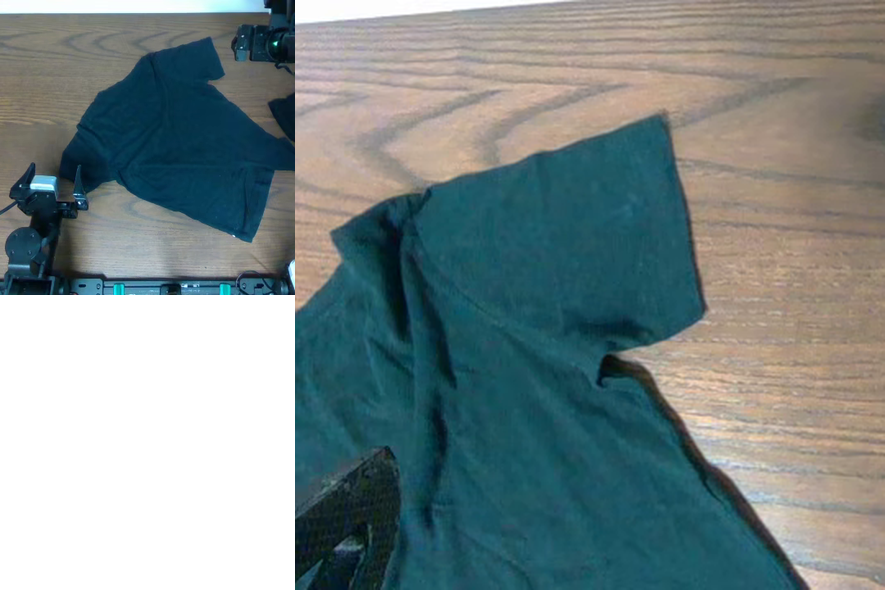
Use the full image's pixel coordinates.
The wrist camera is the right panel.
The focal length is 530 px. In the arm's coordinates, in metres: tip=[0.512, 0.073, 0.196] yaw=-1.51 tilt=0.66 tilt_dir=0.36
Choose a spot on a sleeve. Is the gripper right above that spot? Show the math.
Sleeve: at (581, 230)
Going straight down, the gripper lands at: (742, 428)
Gap right in the picture ≈ -0.095 m
Gap up in the picture ≈ 0.117 m
Picture right, in the arm's axes = (cos(yaw), sin(yaw)) = (cos(-1.51), sin(-1.51)) = (0.061, -0.998)
Picture up, in the arm's axes = (-sin(yaw), cos(yaw)) = (0.998, 0.061)
Move = gap right · picture right + gap up · picture up = -0.095 · (0.061, -0.998) + 0.117 · (0.998, 0.061) = (0.111, 0.102) m
Target = tip + move = (0.512, 0.073) + (0.111, 0.102) = (0.623, 0.175) m
Distance to move = √(0.111² + 0.102²) = 0.151 m
Lined up (within 0.02 m)? 0.151 ≥ 0.02, so no
